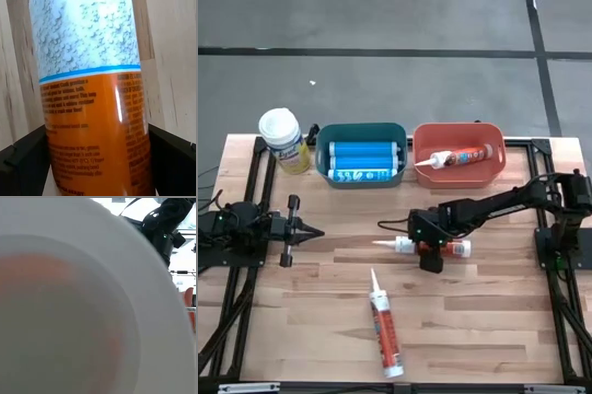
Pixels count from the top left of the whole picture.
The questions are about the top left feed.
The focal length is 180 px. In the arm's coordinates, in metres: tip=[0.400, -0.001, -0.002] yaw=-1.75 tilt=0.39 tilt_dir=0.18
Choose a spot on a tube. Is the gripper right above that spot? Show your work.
Tube: at (90, 109)
Spot straight below the gripper: (98, 128)
Gap right in the image ≈ -0.002 m
Gap up in the image ≈ 0.014 m
Image right, in the arm's axes = (cos(yaw), sin(yaw)) = (cos(-1.75), sin(-1.75)) = (-0.178, -0.984)
Image up, in the arm's axes = (-sin(yaw), cos(yaw)) = (0.984, -0.178)
Move = gap right * image right + gap up * image up = -0.002 * (-0.178, -0.984) + 0.014 * (0.984, -0.178) = (0.014, -0.001) m
Goal = tip + move = (0.400, -0.001) + (0.014, -0.001) = (0.414, -0.002) m
Distance to move = sqrt(0.014^2 + (-0.001)^2) = 0.014 m
Lined up (within 0.02 m)? 0.014 < 0.02, so yes
